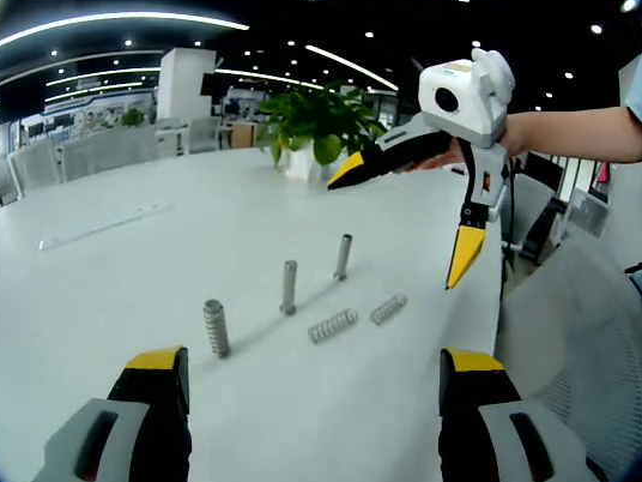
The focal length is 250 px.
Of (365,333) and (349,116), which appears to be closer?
(365,333)

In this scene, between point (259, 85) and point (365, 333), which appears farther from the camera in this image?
point (259, 85)

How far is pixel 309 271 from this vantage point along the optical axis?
316 mm

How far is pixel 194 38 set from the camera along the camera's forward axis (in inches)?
127.92

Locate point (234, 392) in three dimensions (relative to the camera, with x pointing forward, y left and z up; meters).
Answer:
(0.158, 0.064, -0.114)

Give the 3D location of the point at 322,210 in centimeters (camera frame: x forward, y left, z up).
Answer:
(51.4, -0.4, 6.2)

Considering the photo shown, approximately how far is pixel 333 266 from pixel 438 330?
15.8cm

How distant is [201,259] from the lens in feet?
1.001

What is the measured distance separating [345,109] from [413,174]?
2.119 feet

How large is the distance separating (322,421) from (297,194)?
0.504 meters

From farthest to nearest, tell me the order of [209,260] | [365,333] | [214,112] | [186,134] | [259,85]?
[259,85] > [214,112] > [186,134] > [209,260] > [365,333]

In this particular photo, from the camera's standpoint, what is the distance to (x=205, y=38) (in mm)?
3375

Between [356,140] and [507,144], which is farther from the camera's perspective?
[356,140]

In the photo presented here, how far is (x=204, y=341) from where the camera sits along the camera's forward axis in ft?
0.642

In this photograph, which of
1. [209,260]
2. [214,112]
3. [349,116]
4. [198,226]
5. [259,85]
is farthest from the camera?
[259,85]

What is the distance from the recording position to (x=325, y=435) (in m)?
0.138

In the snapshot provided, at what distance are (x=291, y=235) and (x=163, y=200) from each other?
1.026 feet

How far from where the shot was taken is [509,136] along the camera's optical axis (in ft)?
0.599

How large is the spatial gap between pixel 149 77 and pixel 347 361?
620.3cm

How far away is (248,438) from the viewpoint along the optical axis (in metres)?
0.127

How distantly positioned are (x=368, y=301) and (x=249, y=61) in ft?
20.800

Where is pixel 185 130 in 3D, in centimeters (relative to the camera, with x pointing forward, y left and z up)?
(250.8, 160.6, 133.3)

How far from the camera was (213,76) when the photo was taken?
292.3 centimetres
